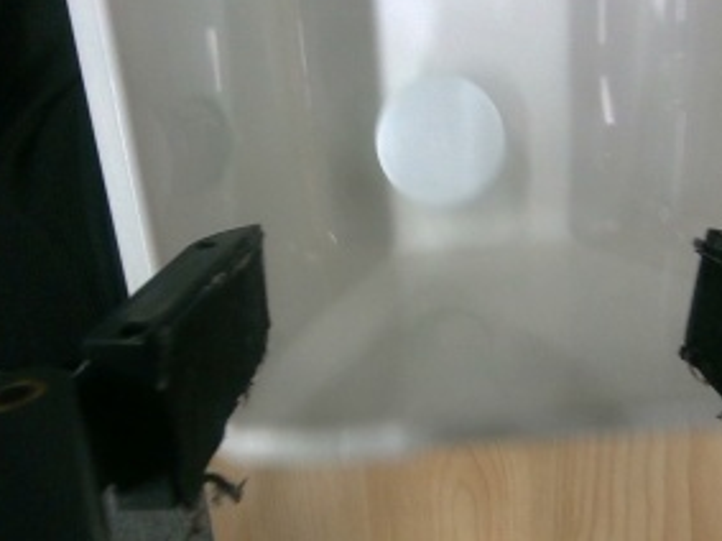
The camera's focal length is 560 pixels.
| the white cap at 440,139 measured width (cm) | 5 |
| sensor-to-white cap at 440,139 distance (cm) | 23 |
